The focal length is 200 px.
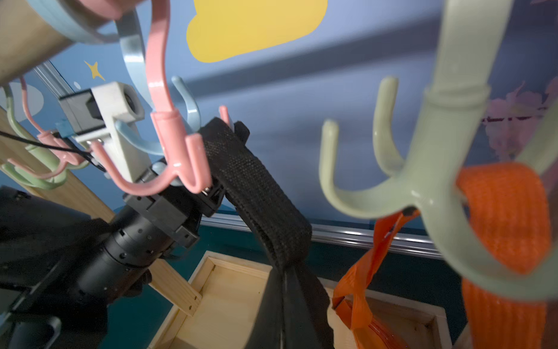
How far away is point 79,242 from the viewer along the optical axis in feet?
0.55

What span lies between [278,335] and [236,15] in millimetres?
387

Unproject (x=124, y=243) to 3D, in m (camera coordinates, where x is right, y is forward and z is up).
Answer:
(-0.139, 0.180, -0.058)

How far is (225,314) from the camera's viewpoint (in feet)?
1.67

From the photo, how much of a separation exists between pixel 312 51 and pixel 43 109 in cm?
76.4

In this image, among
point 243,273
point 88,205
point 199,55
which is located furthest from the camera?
point 243,273

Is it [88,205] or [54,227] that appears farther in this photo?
[88,205]

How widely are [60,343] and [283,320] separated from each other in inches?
8.58

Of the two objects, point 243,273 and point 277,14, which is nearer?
point 277,14

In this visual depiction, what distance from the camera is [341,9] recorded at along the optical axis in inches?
10.75

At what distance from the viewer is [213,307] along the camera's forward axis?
531 millimetres

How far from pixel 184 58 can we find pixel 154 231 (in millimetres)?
341

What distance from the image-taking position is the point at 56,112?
0.57 m

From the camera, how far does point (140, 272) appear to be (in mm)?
198

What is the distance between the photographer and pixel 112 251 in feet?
0.58

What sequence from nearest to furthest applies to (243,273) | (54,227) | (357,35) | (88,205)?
1. (54,227)
2. (357,35)
3. (88,205)
4. (243,273)

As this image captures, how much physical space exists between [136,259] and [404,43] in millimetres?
399

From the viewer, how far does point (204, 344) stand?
474mm

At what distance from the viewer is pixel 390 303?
40.5cm

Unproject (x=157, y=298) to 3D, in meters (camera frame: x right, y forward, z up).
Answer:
(-0.365, 0.606, -0.345)

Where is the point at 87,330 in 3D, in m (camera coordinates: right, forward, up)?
(-0.167, 0.177, -0.127)

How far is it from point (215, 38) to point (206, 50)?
3.1 cm
